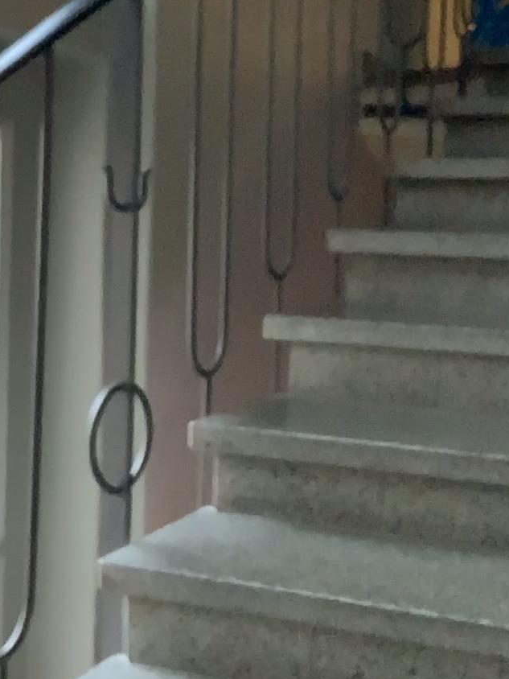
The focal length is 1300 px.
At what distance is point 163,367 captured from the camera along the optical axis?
9.42 ft

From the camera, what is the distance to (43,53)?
6.24 ft

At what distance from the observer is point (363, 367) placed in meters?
2.49

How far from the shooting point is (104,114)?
2605 mm

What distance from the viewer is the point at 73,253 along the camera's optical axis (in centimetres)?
251

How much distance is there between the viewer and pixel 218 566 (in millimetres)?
1959

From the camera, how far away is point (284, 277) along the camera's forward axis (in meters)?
2.82

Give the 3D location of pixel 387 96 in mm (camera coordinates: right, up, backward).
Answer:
(328, 602, -3190)

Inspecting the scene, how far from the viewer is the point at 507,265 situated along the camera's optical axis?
106 inches

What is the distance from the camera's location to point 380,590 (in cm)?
188
